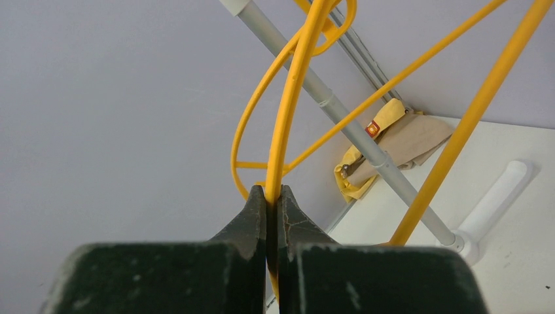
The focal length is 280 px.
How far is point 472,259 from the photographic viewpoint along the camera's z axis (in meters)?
0.442

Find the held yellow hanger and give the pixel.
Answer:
(291, 111)

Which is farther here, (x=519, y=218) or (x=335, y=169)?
(x=335, y=169)

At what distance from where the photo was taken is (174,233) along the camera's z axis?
660 mm

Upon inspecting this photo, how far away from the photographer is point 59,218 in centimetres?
56.8

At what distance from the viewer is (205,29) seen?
0.578 meters

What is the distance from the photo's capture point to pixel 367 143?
0.346 metres

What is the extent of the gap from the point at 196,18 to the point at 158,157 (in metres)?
0.297

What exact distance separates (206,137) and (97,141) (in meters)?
0.214

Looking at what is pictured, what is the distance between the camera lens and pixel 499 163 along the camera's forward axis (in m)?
0.518

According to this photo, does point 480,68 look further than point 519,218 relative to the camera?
Yes

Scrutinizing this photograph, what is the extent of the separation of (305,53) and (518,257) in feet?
1.630

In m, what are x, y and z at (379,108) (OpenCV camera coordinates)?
(0.283, -0.136, 0.773)

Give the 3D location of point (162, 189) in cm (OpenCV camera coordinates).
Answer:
(-25.2, 7.0, 62.6)

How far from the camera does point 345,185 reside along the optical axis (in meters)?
0.742

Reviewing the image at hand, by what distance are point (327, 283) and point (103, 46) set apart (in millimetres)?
633

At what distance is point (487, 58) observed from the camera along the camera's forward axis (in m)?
0.476

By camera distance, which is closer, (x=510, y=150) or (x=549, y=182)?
(x=549, y=182)
